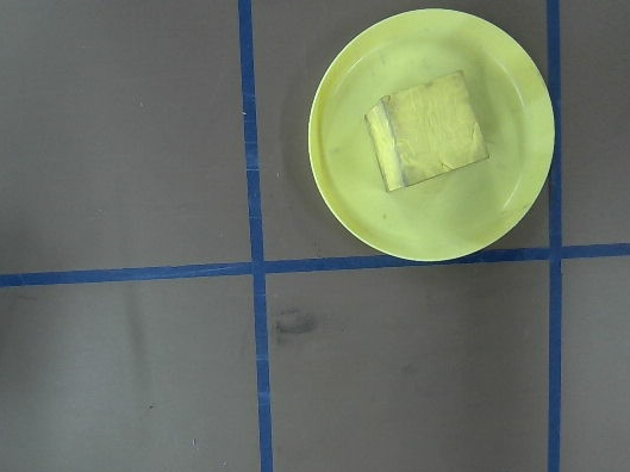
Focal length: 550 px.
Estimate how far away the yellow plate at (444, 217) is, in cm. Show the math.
True span ≈ 18.6 cm
Edge pixels: (309, 135), (553, 135)
Apparent span = 553 − 309 = 244 px
Depth = focal length × true span ÷ apparent span = 550 × 18.6 ÷ 244 = 41.9 cm
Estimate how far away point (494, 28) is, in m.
0.405
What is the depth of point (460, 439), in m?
0.455
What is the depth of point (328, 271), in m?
0.440
